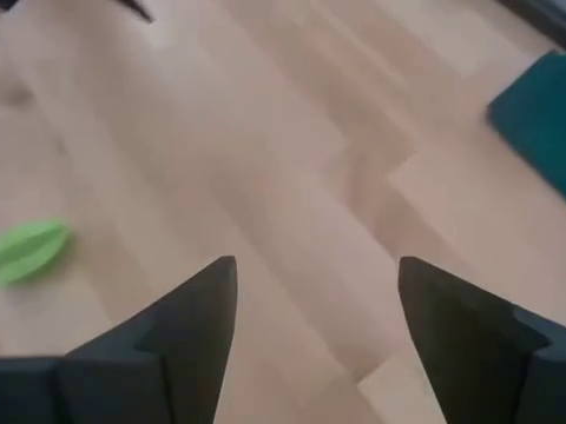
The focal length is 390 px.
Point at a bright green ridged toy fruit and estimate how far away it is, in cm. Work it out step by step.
Pixel: (22, 252)
Edges: (13, 228), (36, 274)
Size in pixels = √((36 − 13)² + (274 − 228)²) = 51 px
Real size ≈ 4.6 cm
Distance from the camera = focal length × real size ÷ size in pixels = 390 × 4.6 ÷ 51 = 35.2 cm
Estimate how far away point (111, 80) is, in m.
0.438
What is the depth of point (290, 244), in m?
0.359
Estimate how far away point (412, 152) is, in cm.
37.9
